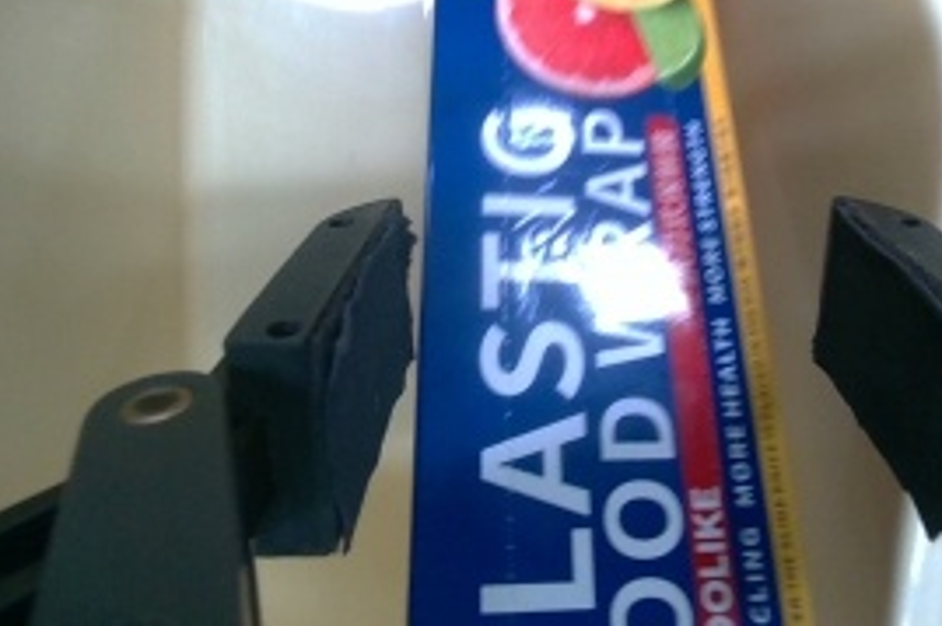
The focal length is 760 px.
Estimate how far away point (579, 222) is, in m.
0.122
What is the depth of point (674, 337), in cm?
11.7
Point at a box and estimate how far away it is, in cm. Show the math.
Pixel: (590, 313)
Edge pixels: (425, 206), (744, 206)
Apparent span = 744 - 425 = 319 px
Physical span ≈ 5.2 cm
Distance = focal length × physical span / apparent span = 760 × 5.2 / 319 = 12.4 cm
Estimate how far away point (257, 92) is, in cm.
23.5
